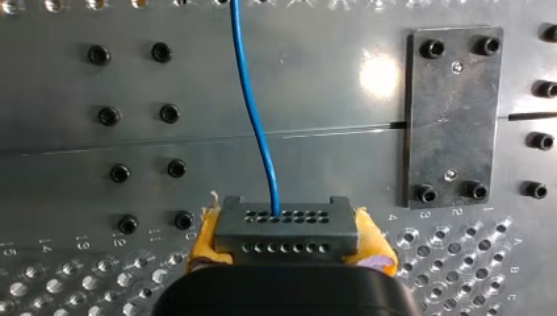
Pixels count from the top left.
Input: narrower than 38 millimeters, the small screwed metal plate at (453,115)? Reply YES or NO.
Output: NO
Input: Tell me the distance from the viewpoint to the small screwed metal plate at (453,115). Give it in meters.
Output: 0.220 meters
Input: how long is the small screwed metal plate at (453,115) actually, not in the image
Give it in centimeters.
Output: 10.0 centimeters
